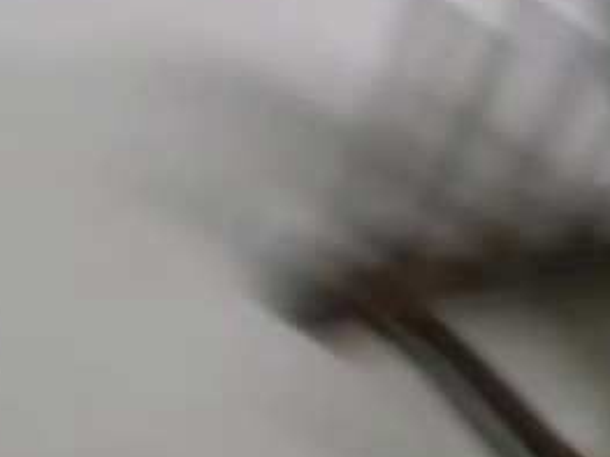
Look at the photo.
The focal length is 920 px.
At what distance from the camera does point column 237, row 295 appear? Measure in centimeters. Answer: about 25.7 cm
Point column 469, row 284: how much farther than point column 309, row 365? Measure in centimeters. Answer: about 4.6 cm
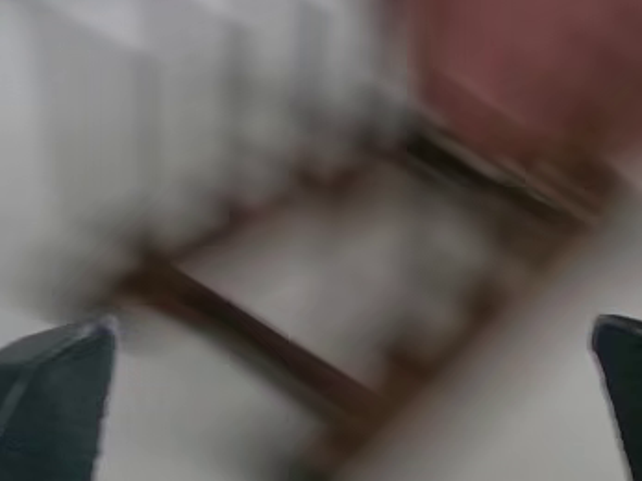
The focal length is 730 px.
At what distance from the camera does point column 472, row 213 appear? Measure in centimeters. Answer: about 29.9 cm
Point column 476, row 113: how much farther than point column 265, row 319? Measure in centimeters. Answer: about 7.4 cm
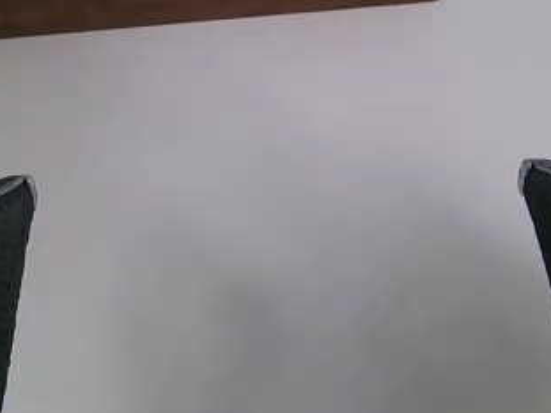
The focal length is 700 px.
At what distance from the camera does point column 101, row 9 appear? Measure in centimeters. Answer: about 23.6 cm
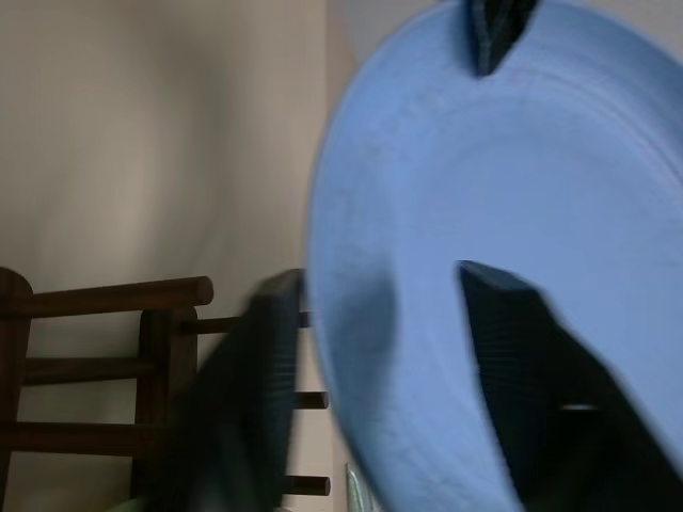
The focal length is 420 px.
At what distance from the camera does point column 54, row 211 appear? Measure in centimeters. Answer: about 17.3 cm
